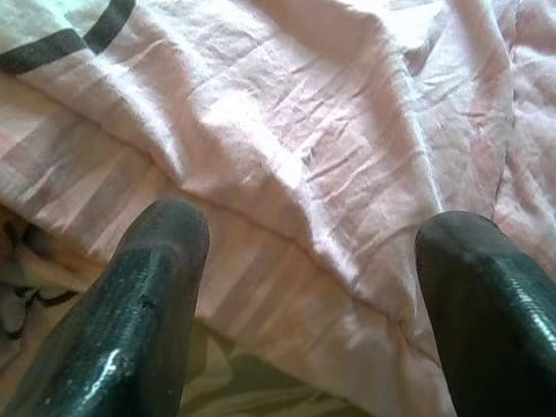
Which is closest to the camera between the spot at [195, 4] and the spot at [121, 45]?
the spot at [121, 45]
How far away from the viewer does the spot at [374, 243] sit?
approx. 21.9cm
Is it the case that the spot at [316, 390] lies farther from the camera than the spot at [437, 100]?
yes
Now find how far the spot at [388, 45] is from the spot at [316, 390].
approx. 20.4cm
